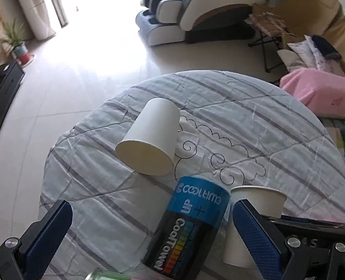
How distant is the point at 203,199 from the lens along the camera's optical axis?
0.186 metres

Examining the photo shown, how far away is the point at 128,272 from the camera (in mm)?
191

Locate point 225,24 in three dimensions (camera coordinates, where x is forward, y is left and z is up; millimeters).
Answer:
(1487, -509, 1043)

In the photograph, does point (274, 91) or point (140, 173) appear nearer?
point (140, 173)

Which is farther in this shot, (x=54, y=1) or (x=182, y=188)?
(x=54, y=1)

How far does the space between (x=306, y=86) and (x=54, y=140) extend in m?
1.412

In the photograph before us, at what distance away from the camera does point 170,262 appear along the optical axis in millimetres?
155

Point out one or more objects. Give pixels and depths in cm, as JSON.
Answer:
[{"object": "massage chair", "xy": [206, 10], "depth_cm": 129.6}, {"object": "round table", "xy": [266, 127], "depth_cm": 30.4}]

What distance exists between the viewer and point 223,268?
0.199m

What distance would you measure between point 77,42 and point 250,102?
1997 mm

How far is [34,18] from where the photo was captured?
150.7 cm

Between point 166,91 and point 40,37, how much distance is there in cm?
244.8

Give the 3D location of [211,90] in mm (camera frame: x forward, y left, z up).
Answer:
(340, -71, 90)

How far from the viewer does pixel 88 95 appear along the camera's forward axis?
1.283 m

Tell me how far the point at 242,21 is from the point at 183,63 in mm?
816

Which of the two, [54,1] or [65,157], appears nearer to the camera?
[65,157]

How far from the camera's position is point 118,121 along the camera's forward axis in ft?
0.987

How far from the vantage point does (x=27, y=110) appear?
3.955 feet
